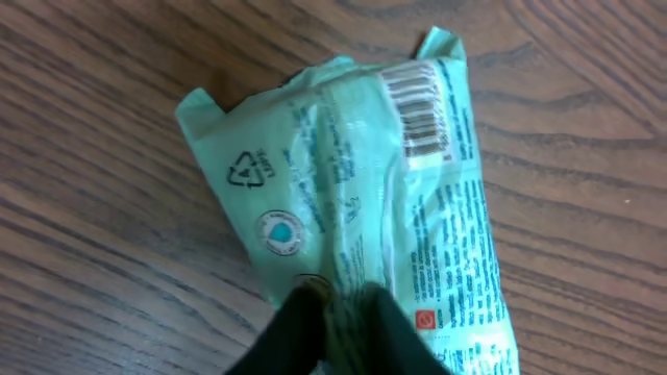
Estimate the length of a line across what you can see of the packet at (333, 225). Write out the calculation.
Real span ≈ 6.4 cm
Edge pixels: (243, 242), (485, 199)
Span in the image = √((485 - 243)² + (242 - 199)²) = 246 px
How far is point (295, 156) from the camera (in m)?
0.080
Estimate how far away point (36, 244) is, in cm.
10.3
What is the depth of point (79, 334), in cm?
10.9
